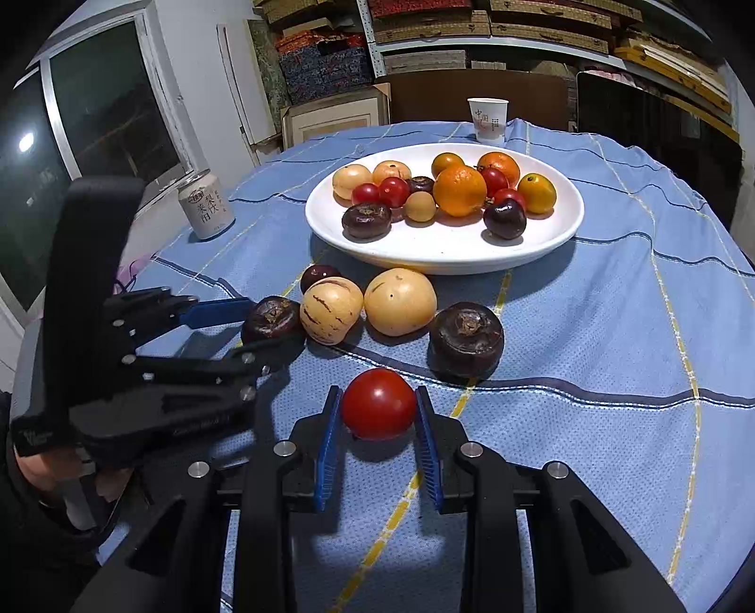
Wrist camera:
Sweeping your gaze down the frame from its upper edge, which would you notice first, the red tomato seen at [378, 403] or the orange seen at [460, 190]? The orange
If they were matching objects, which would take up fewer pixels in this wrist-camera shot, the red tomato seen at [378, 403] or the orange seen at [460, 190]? The orange
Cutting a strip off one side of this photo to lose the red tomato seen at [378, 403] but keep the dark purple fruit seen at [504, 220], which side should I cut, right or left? Left
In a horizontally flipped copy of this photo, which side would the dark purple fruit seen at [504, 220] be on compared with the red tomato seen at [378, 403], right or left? Left
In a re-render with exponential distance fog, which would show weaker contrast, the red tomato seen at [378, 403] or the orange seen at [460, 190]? The orange
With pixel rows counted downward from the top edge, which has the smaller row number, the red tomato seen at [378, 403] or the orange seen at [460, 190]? The orange
